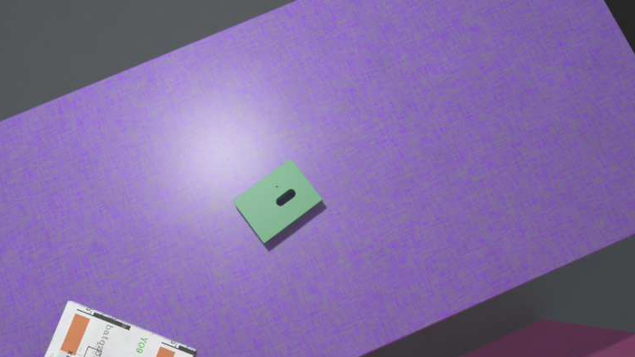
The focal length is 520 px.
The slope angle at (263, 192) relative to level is 0 deg.
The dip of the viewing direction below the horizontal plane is 78 deg.
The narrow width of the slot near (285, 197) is 1.3 cm.
